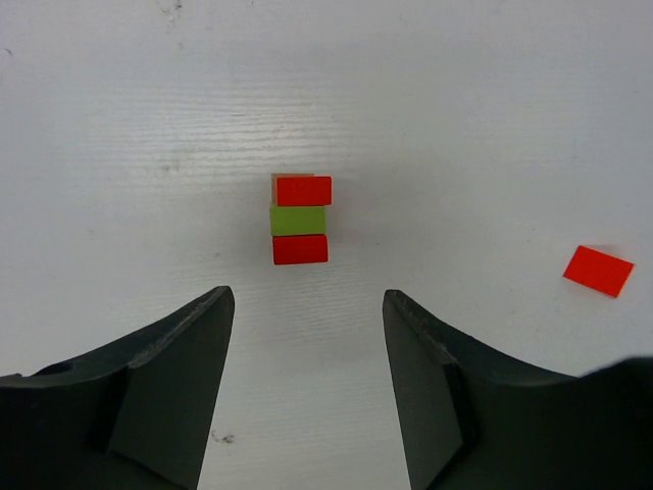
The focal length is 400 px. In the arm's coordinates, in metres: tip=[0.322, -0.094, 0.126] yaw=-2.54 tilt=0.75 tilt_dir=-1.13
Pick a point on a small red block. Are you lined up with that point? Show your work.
Small red block: pixel (595, 270)
Going straight down, the gripper lands at: (289, 253)
Error right in the picture ≈ 0.207 m
Error up in the picture ≈ -0.013 m
Picture right, in the arm's axes = (cos(yaw), sin(yaw)) = (cos(-2.54), sin(-2.54)) = (-0.824, -0.566)
Picture up, in the arm's axes = (-sin(yaw), cos(yaw)) = (0.566, -0.824)
Move = error right · picture right + error up · picture up = 0.207 · (-0.824, -0.566) + (-0.013) · (0.566, -0.824) = (-0.178, -0.106) m
Goal = tip + move = (0.322, -0.094) + (-0.178, -0.106) = (0.144, -0.200) m
Length of the move = √((-0.178)² + (-0.106)²) = 0.207 m
Lined up (within 0.02 m)? 0.207 ≥ 0.02, so no
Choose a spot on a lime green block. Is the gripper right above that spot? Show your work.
Lime green block: pixel (302, 219)
Going straight down, the gripper lands at: (289, 253)
Error right in the picture ≈ 0.001 m
Error up in the picture ≈ 0.026 m
Picture right, in the arm's axes = (cos(yaw), sin(yaw)) = (cos(-2.54), sin(-2.54)) = (-0.824, -0.566)
Picture up, in the arm's axes = (-sin(yaw), cos(yaw)) = (0.566, -0.824)
Move = error right · picture right + error up · picture up = 0.001 · (-0.824, -0.566) + 0.026 · (0.566, -0.824) = (0.014, -0.022) m
Goal = tip + move = (0.322, -0.094) + (0.014, -0.022) = (0.336, -0.116) m
Length of the move = √(0.014² + (-0.022)²) = 0.026 m
Lined up (within 0.02 m)? 0.026 ≥ 0.02, so no
